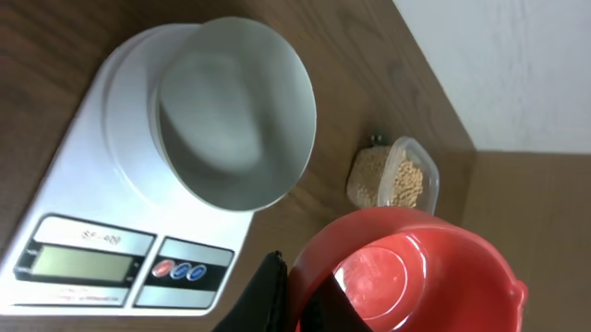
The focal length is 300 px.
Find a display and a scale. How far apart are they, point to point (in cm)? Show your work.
Display: at (62, 262), depth ≈ 17.9 cm
Scale: at (124, 249), depth ≈ 20.2 cm
Difference in the image plane ≈ 2.4 cm
Depth difference = 20.2 - 17.9 = 2.3 cm
Total distance = sqrt(difference in the image plane^2 + depth difference^2) = sqrt(2.4^2 + 2.3^2) = 3.3 cm
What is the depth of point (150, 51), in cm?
18.3
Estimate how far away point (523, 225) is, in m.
0.74
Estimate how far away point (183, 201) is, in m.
0.21
